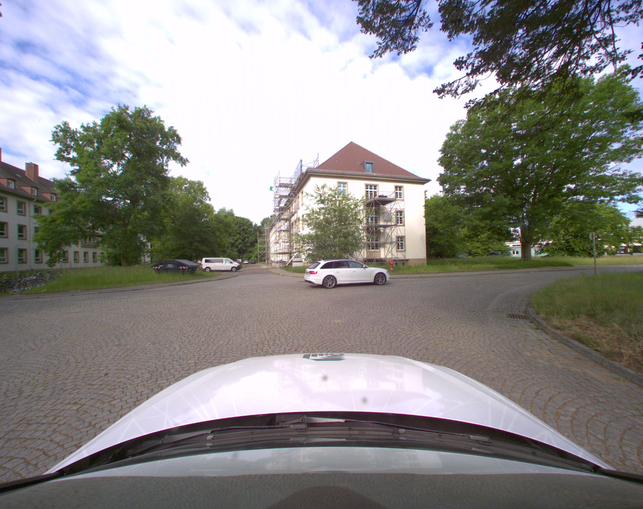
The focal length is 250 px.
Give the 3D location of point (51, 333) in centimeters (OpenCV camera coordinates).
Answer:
(-587, 170, 546)

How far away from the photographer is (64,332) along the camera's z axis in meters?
5.58

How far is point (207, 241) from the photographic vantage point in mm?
51926

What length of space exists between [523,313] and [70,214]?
42.9m

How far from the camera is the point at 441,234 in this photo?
44287 millimetres

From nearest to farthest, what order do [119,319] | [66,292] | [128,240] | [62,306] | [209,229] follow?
[119,319], [62,306], [66,292], [128,240], [209,229]

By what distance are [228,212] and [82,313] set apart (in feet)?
191

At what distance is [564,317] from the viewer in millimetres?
5409

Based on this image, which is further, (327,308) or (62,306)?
(62,306)

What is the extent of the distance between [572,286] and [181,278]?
2309 cm

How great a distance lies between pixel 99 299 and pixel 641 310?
668 inches

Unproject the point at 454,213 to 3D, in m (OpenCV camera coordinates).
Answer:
(12.47, -3.75, 23.82)

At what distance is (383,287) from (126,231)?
3433cm

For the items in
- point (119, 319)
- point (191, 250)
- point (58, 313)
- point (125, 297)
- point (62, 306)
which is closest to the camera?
point (119, 319)

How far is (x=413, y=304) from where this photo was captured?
26.6 ft

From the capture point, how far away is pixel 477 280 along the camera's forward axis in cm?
1447

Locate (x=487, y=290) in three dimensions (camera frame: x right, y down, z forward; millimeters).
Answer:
(7169, 1520, 10973)

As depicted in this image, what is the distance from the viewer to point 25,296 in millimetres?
13060

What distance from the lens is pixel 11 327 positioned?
619cm

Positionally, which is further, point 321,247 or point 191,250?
point 191,250

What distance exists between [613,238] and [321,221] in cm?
4848

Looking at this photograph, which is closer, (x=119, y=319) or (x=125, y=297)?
(x=119, y=319)

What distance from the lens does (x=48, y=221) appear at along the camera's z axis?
29.4 metres
